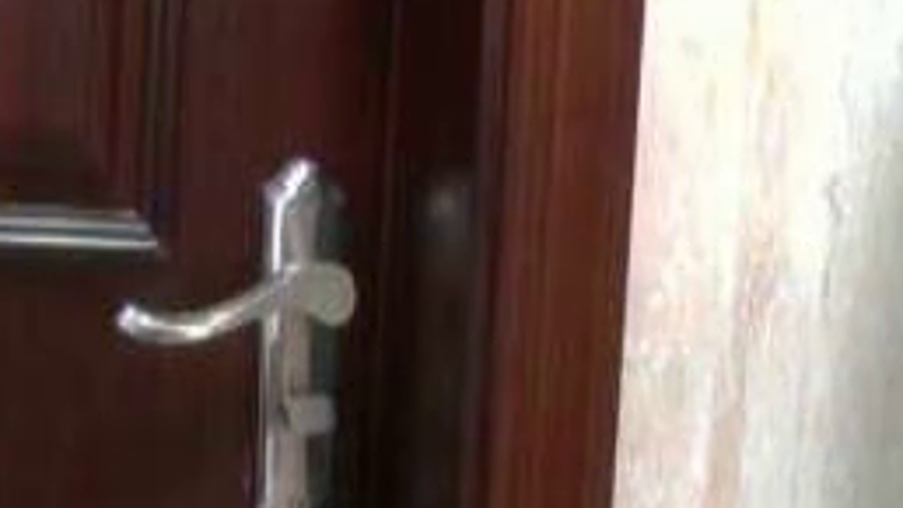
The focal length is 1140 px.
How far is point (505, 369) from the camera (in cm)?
53.1
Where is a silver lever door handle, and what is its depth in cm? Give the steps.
Position in the image: (309, 292)
Edges: (116, 321), (356, 291)
Apparent span = sqrt((356 - 116)^2 + (321 - 291)^2) = 242 px
Physical span ≈ 11.8 cm
Depth = focal length * physical span / apparent span = 1140 * 11.8 / 242 = 55.6 cm
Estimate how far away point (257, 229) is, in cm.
59.2
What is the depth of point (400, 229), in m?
0.598
